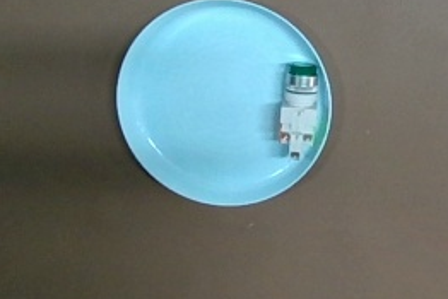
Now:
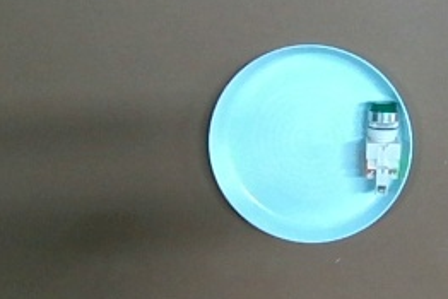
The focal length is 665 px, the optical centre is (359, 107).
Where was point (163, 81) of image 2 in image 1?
[71, 26]
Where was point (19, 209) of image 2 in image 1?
out of view
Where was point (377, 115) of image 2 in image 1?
[295, 78]
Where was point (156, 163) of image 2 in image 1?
[62, 112]
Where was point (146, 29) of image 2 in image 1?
out of view
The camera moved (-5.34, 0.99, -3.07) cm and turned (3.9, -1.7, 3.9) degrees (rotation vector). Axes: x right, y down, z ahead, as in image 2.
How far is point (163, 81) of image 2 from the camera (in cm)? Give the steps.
Same point in image 1: (71, 26)
Lens distortion: small
With the camera's turn undone = (71, 26) rotated by (-3.9, 1.7, -3.9) degrees = (92, 91)
Parallax in x = 92 − 163 = -71 px
Pixels from centre = 92 − 359 = -267 px
Depth = (focal length × move right − pixels from centre × move ahead) ÷ parallax = (665 × (-5.34) − (-267) × (-3.07)) ÷ (-71) = (-3551.1 − 819.69) ÷ (-71) = -4370.79 ÷ (-71) = 61.6 cm
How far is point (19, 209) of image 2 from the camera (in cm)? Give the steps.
Same point in image 1: out of view, so can't triangulate
Estimated depth ≈ 62.8 cm
